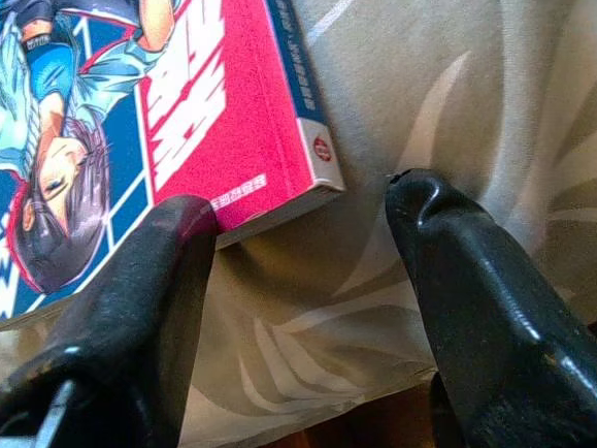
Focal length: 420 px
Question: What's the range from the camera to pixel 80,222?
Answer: about 0.126 m

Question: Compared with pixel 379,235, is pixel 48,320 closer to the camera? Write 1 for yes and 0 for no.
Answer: 0

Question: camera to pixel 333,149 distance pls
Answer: about 0.091 m

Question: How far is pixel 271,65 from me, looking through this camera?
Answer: about 0.092 m

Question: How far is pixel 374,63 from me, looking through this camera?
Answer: about 0.087 m

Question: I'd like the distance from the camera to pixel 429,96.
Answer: about 0.084 m

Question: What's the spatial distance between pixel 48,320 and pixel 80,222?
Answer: about 0.040 m

